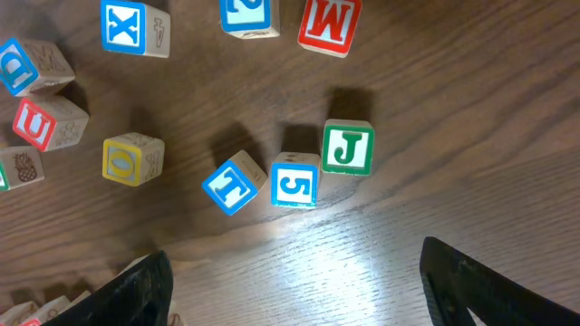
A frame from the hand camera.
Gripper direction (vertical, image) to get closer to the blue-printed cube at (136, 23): up.
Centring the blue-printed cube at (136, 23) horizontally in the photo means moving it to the right.
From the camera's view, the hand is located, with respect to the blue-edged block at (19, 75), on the right.
